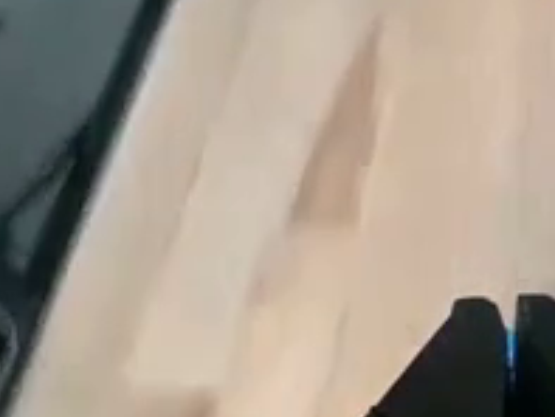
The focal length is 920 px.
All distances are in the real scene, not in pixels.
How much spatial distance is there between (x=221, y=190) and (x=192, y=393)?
0.090 meters

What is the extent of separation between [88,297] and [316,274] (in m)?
0.104

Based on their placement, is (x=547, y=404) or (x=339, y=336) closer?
(x=547, y=404)

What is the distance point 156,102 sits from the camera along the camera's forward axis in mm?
446

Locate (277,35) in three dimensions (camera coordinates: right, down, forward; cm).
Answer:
(0.1, -8.2, 43.4)

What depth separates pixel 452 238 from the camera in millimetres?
331

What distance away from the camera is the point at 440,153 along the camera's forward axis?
0.353m

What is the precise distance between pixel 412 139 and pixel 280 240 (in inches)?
2.61

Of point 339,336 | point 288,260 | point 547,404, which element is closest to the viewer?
point 547,404

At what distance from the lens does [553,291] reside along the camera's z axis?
0.986ft

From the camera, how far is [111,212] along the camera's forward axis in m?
0.418

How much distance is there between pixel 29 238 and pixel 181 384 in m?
0.111

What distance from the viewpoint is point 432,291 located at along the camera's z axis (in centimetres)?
32.3

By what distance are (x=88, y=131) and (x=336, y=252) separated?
0.530 ft

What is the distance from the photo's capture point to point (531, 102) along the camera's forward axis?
346mm

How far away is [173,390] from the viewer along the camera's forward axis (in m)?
0.353

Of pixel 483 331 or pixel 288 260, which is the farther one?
pixel 288 260

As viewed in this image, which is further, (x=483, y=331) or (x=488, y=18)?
(x=488, y=18)

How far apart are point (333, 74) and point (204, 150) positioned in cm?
6.6

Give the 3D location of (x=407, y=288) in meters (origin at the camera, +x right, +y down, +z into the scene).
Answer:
(0.048, 0.029, 0.328)

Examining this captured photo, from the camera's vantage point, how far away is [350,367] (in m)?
0.322

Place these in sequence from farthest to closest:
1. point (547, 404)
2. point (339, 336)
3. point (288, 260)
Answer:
point (288, 260), point (339, 336), point (547, 404)

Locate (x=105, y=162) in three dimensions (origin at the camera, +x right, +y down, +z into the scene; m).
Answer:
(-0.077, -0.022, 0.437)
